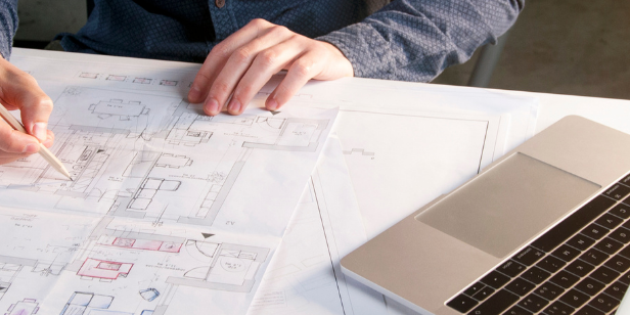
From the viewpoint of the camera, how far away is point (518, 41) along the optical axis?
8.99 feet

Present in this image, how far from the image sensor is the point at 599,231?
667 mm

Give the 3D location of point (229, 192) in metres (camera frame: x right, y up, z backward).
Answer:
(-0.08, -0.03, -0.72)

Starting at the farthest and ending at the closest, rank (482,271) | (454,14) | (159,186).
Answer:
1. (454,14)
2. (159,186)
3. (482,271)

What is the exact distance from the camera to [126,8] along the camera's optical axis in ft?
3.81

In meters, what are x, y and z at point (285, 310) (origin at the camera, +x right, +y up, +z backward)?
(-0.02, -0.12, -0.60)

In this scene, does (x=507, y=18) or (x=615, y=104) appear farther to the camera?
(x=507, y=18)

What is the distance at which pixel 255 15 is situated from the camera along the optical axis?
1.15 m

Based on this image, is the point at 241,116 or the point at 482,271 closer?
the point at 482,271

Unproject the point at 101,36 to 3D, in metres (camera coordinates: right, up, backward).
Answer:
(-0.32, 0.18, -1.19)

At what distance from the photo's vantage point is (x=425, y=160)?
2.56 ft

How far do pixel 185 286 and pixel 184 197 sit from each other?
0.12m

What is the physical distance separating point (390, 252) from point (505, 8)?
1.86 ft

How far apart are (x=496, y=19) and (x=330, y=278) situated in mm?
584

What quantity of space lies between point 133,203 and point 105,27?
554 mm

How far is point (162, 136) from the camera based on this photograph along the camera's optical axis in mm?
812

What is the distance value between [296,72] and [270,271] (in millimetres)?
301

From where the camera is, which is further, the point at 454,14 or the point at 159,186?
the point at 454,14

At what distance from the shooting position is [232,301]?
0.60 m

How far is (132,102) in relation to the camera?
88 centimetres

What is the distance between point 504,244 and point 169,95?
425 mm

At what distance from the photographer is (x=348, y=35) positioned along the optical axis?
961 millimetres

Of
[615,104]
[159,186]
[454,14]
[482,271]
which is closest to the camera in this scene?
[482,271]
